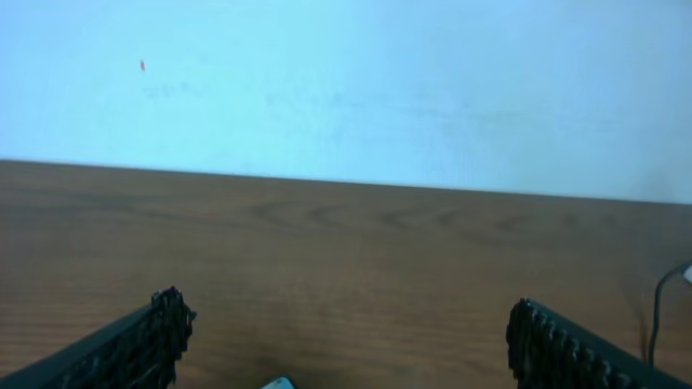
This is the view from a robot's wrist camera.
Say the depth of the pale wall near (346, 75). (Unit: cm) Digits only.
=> 52.0
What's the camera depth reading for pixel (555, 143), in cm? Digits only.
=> 62.7
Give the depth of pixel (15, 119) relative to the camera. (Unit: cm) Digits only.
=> 50.2
